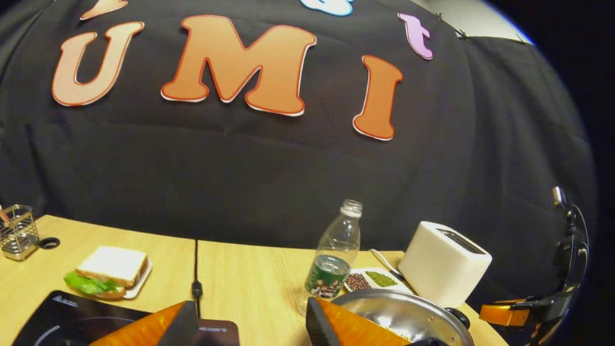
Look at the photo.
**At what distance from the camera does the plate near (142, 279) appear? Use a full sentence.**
From where the picture was taken, the plate near (142, 279) is about 27.4 cm away.

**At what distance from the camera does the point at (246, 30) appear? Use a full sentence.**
From where the picture was taken, the point at (246, 30) is about 48.8 cm away.

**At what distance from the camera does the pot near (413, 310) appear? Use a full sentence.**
From where the picture was taken, the pot near (413, 310) is about 29.3 cm away.

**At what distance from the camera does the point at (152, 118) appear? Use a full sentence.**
From where the picture was taken, the point at (152, 118) is about 45.0 cm away.

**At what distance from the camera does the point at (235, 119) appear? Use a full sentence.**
From where the picture was taken, the point at (235, 119) is about 51.9 cm away.

